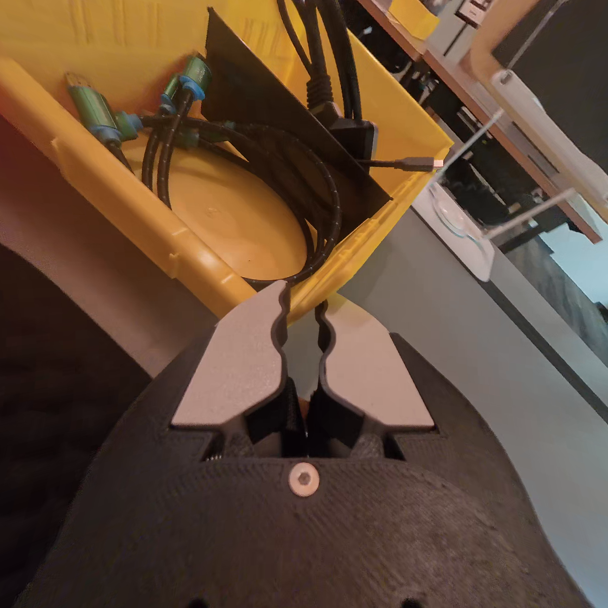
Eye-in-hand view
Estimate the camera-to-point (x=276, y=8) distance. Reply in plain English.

Maybe 22.0 cm.

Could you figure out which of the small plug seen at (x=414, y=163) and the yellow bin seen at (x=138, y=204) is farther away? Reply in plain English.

Farther: the small plug

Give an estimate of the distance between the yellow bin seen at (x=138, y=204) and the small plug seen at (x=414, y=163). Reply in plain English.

~18.2 cm

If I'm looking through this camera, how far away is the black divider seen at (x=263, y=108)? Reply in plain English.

Approximately 19.9 cm.

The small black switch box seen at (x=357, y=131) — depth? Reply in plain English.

Close to 19.3 cm.

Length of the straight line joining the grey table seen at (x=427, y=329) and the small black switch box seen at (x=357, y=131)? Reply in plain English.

About 20.8 cm.

